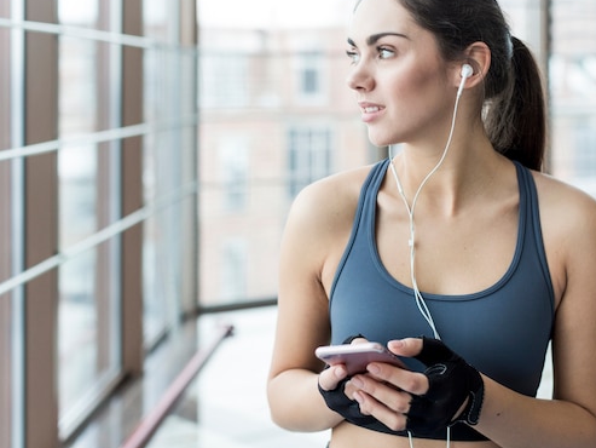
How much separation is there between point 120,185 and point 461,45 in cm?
247

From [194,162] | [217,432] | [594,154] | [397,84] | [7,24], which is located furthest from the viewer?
[594,154]

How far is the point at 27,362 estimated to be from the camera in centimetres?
255

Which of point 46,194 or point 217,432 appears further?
point 217,432

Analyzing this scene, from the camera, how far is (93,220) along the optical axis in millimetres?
3391

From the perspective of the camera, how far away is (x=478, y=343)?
1210 mm

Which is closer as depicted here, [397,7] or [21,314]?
[397,7]

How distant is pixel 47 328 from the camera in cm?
256

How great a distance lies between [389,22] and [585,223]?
0.34m

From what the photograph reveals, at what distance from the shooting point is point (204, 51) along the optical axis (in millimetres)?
4764

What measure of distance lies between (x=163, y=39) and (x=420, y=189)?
126 inches

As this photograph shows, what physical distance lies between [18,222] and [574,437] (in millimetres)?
1645

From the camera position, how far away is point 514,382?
123 centimetres

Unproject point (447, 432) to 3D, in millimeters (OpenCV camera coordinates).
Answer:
(176, 245, 1201)

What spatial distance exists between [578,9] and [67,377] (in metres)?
3.63

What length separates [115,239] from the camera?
12.0 feet

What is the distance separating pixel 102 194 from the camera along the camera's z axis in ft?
11.4

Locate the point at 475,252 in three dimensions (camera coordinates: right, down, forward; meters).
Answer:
(0.22, 0.04, 1.27)

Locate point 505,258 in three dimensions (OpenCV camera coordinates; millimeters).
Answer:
(255, 42, 1251)

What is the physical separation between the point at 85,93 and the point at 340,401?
229 cm

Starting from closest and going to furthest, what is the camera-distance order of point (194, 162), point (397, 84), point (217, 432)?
point (397, 84) < point (217, 432) < point (194, 162)

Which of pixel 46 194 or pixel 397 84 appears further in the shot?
pixel 46 194

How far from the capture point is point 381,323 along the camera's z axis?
1.24 meters
